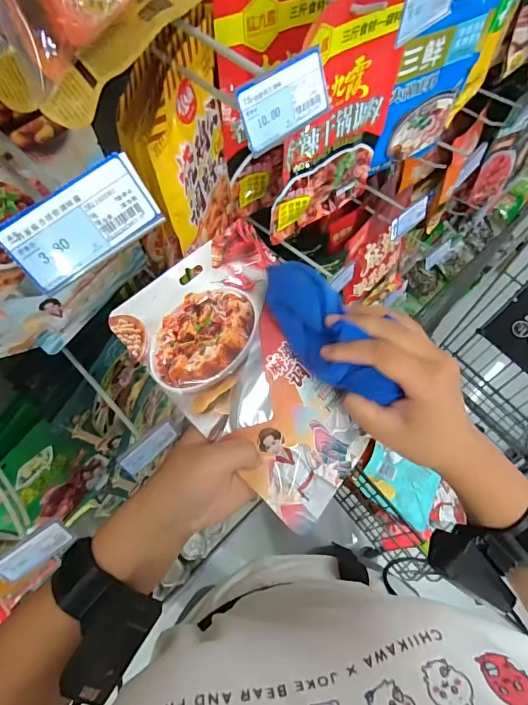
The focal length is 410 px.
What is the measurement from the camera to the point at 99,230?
0.23m

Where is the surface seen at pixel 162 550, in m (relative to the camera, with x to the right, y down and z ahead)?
(-0.070, 0.137, 0.287)

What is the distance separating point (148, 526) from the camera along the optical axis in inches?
11.19

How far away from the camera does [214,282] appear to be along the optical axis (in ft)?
1.04

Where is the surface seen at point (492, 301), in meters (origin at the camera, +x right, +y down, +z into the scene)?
(0.536, -0.120, 0.975)

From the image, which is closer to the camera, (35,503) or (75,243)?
(75,243)

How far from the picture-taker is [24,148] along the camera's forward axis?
0.993ft

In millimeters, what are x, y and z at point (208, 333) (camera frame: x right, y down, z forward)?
(-40, -14, 302)

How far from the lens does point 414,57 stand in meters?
0.49

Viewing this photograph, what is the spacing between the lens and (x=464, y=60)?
54.6 cm

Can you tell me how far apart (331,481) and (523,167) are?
1234 millimetres

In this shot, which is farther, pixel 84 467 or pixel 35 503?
pixel 84 467

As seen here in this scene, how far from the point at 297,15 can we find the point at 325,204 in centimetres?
22.2

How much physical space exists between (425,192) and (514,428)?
638 mm

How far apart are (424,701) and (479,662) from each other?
0.110 feet

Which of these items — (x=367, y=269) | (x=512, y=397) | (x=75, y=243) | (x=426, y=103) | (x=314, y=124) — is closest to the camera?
(x=75, y=243)

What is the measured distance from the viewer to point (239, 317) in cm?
31.8

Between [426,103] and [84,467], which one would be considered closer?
[426,103]

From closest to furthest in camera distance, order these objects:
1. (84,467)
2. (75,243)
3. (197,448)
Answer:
(75,243)
(197,448)
(84,467)

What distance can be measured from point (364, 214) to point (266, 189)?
0.838 ft

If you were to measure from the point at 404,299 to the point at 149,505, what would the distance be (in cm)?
134.4

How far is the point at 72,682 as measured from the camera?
0.26 meters

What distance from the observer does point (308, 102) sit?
0.979ft
